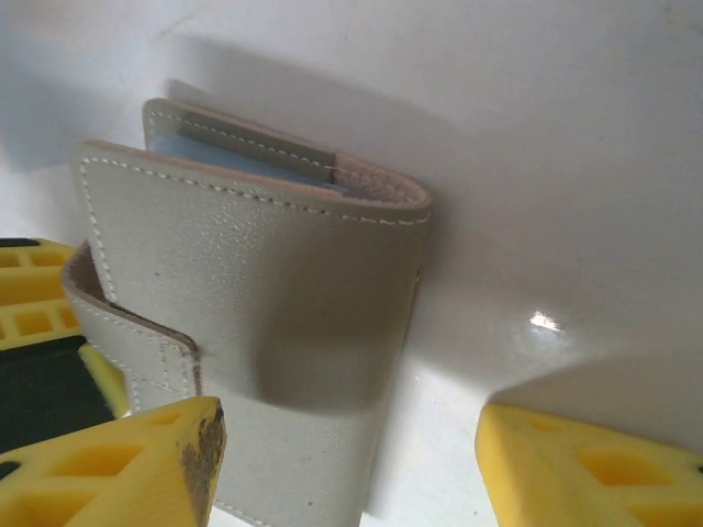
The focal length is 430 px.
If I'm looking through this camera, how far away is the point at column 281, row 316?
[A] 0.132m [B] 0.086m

[B]

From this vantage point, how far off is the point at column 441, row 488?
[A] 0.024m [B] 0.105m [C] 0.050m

[B]

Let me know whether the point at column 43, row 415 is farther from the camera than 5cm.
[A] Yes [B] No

[A]

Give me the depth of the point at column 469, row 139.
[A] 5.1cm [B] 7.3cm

[B]

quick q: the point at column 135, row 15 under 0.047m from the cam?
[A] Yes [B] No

[B]

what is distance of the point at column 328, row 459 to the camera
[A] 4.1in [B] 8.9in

[A]

